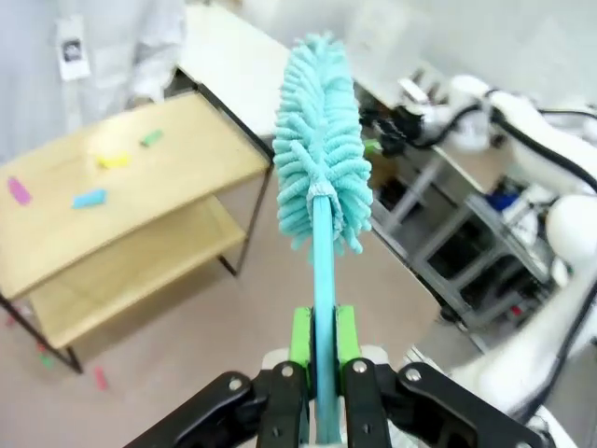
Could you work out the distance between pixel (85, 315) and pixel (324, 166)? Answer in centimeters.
They're about 46.1 centimeters apart.
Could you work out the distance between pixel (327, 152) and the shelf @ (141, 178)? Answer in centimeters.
They're about 30.5 centimeters apart.
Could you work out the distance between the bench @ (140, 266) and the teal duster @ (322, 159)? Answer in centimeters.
They're about 44.8 centimeters apart.
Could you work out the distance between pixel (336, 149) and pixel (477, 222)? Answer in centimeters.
They're about 248.2 centimeters apart.
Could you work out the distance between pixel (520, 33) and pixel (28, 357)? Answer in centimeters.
They're about 314.7 centimeters apart.
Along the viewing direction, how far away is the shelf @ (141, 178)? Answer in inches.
Its depth is about 15.4 inches.
